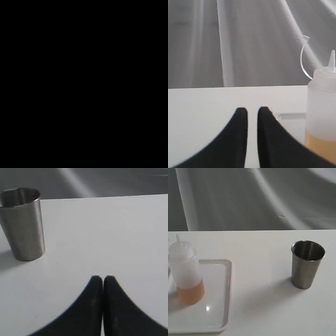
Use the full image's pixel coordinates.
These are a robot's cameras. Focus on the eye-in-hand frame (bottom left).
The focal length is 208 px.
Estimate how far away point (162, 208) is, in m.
0.63
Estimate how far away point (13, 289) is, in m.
0.35
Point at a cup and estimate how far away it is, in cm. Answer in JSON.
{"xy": [19, 223], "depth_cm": 35.8}
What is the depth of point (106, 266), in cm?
40.1
